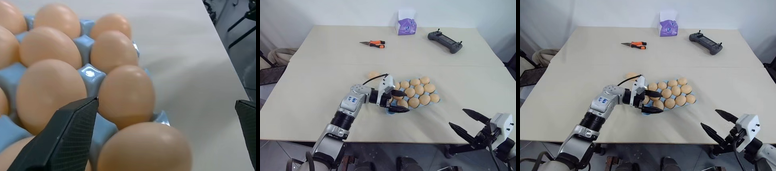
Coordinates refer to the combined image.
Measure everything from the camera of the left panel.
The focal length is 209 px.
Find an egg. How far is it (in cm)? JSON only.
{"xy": [145, 162], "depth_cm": 9.5}
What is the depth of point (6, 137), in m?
0.113
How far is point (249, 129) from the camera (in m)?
0.092
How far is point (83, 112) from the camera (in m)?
0.083
